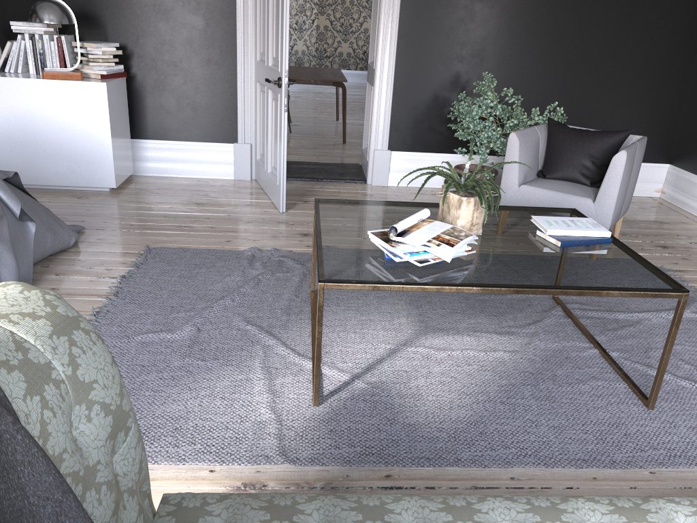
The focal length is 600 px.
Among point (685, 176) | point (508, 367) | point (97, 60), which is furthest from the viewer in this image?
point (685, 176)

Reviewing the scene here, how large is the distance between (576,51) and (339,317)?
381cm

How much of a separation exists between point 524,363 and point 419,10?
3613 mm

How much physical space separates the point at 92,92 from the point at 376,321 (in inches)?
123

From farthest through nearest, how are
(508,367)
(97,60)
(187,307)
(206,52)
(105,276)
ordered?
(206,52) > (97,60) > (105,276) > (187,307) > (508,367)

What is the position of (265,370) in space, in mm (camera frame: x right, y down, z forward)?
(-367, 427, 2654)

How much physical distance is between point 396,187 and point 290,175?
3.39 ft

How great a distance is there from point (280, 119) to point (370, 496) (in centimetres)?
360

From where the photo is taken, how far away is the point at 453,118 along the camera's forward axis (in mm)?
5114

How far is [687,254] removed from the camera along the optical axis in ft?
14.7

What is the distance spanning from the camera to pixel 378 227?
2828mm

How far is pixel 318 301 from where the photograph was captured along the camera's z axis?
226 cm

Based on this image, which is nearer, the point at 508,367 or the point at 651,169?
the point at 508,367

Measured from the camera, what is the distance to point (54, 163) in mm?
4892

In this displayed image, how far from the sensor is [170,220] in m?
4.48

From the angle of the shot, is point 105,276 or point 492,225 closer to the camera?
point 492,225

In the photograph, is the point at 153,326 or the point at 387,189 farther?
the point at 387,189

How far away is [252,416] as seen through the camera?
2363mm

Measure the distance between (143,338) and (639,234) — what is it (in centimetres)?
390

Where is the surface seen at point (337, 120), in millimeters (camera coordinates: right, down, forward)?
(-171, -2319, 9171)

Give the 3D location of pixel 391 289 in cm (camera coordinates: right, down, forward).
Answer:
(16, 6, 226)

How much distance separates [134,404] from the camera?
2390 mm

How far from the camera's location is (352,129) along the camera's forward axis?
8.54 m
